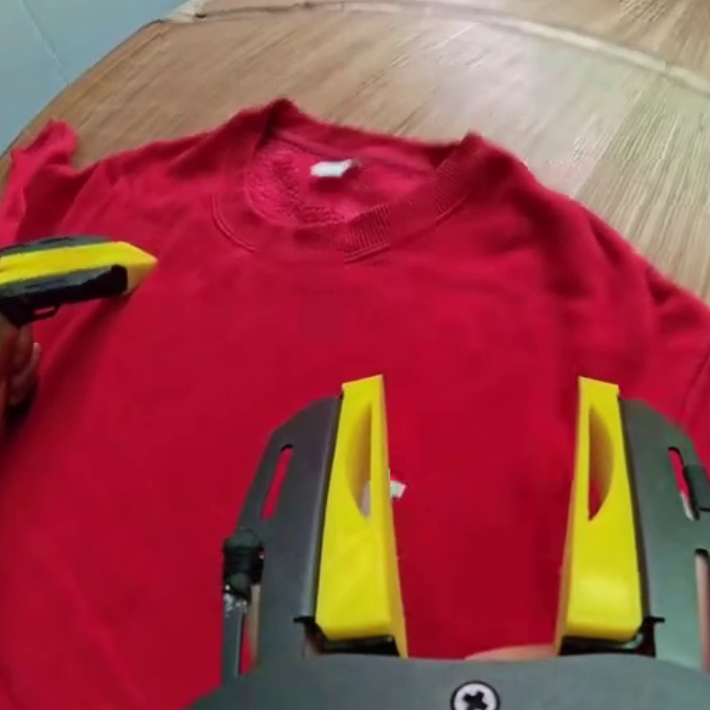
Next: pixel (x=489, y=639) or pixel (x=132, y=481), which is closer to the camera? pixel (x=489, y=639)
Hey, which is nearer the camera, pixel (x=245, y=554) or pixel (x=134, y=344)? pixel (x=245, y=554)
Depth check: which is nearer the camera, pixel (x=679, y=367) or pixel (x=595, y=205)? pixel (x=679, y=367)
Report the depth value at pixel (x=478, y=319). 186 mm
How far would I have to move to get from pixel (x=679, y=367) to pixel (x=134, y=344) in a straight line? 301 mm
